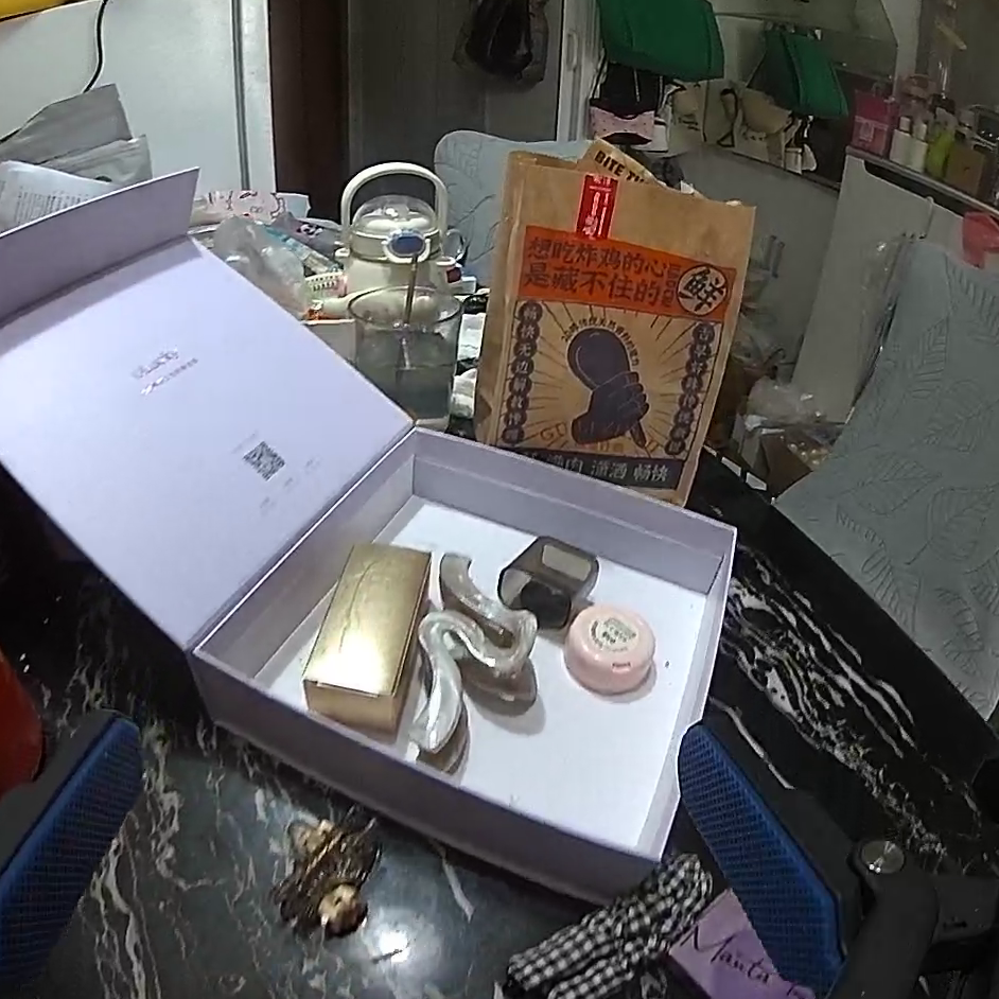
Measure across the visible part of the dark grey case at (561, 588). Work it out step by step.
Real size ≈ 4.8 cm
Edges: (515, 558), (587, 605)
Apparent size = √((587 - 515)² + (605 - 558)²) = 86 px
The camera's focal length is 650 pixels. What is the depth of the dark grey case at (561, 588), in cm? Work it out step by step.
Depth = focal length · real size / apparent size = 650 · 4.8 / 86 = 36.3 cm
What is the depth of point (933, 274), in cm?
62.8
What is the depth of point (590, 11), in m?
1.407
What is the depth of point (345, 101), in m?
3.226
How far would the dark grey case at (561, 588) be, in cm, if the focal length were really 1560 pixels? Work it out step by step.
Depth = focal length · real size / apparent size = 1560 · 4.8 / 86 = 87.1 cm
